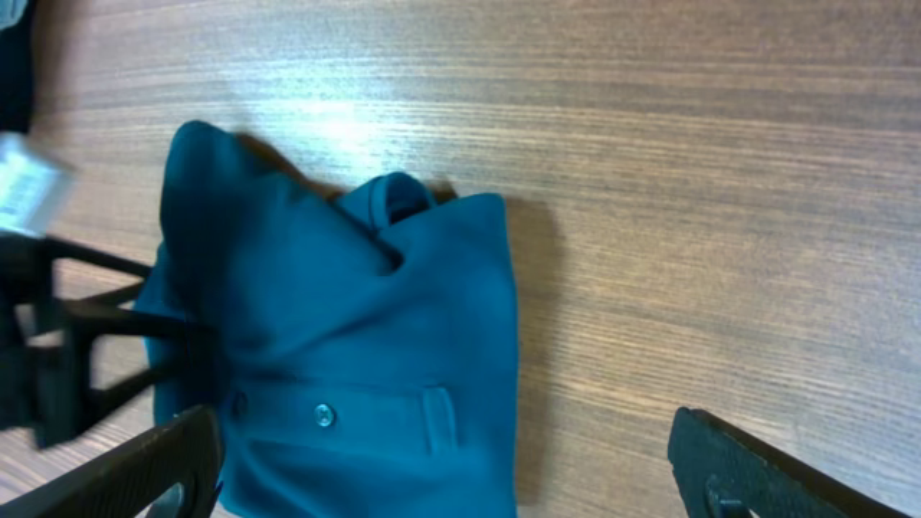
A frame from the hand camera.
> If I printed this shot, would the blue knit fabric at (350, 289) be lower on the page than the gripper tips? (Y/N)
N
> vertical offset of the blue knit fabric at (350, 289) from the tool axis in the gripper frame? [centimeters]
down 4.1 centimeters
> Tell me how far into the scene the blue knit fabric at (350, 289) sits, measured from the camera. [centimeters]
23.5 centimeters
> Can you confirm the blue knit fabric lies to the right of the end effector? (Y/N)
N
